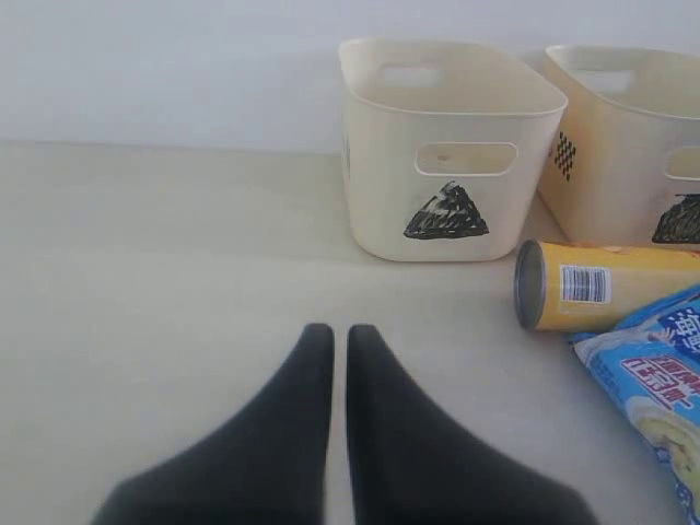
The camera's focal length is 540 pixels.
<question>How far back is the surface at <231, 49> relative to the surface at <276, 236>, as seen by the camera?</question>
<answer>roughly 111 mm</answer>
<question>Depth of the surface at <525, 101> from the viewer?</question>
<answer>roughly 523 mm</answer>
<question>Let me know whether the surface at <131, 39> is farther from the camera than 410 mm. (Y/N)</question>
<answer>Y</answer>
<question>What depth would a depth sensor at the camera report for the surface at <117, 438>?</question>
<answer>roughly 321 mm</answer>
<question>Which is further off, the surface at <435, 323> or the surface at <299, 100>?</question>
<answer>the surface at <299, 100></answer>
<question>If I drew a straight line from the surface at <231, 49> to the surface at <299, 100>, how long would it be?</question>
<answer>roughly 97 mm</answer>
